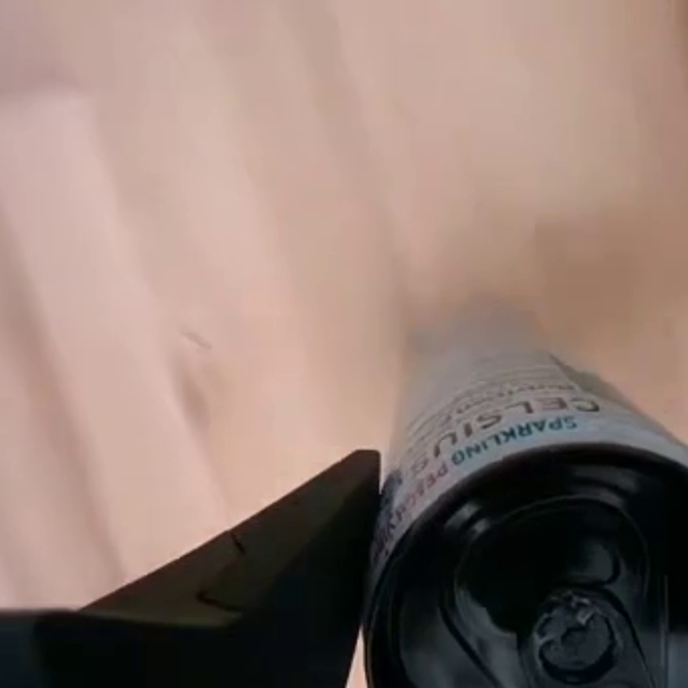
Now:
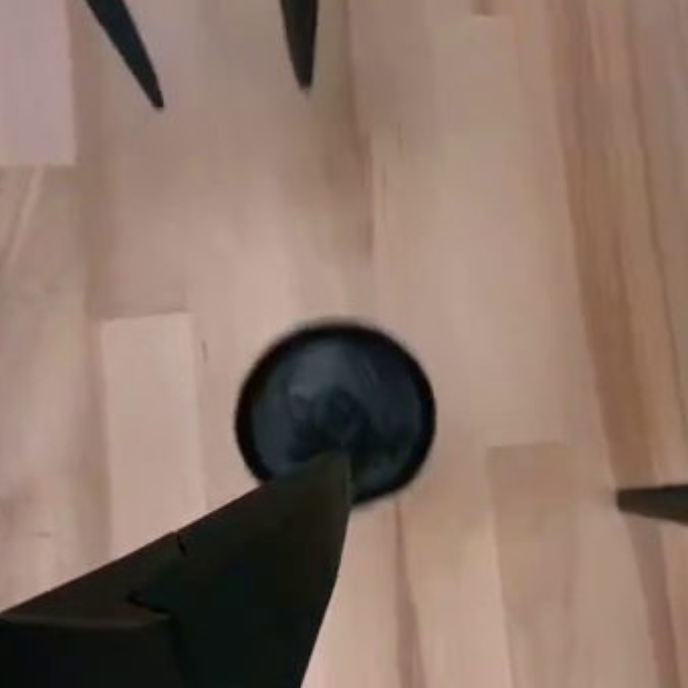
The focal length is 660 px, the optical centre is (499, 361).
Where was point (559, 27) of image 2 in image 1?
out of view
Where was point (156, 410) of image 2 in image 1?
[73, 231]
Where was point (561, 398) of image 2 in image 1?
[643, 133]
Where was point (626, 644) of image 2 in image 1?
out of view
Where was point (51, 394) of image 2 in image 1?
out of view
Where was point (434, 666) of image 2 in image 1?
hidden
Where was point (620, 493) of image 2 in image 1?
out of view
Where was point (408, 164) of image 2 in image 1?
out of view
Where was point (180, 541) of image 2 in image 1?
on the gripper
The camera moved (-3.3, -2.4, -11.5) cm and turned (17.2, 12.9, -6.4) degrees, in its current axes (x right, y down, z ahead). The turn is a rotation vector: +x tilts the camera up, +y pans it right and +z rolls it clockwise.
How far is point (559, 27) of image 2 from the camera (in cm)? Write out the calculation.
In image 1: out of view, so can't triangulate
Depth by eye: about 38.0 cm
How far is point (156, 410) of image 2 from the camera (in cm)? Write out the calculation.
In image 1: (73, 231)
Lens distortion: small
Corrected for the turn = (73, 231) rotated by (-17.2, -12.9, 6.4) degrees = (-151, 362)
Shift in x = -151 - 156 = -307 px
Pixels from centre = -151 - 499 = -650 px
Depth = (focal length * move right - pixels from centre * move ahead) / shift = (660 * (-3.3) - (-650) * (-11.5)) / (-307) = (-2178 - 7475) / (-307) = -9653 / (-307) = 31.4 cm
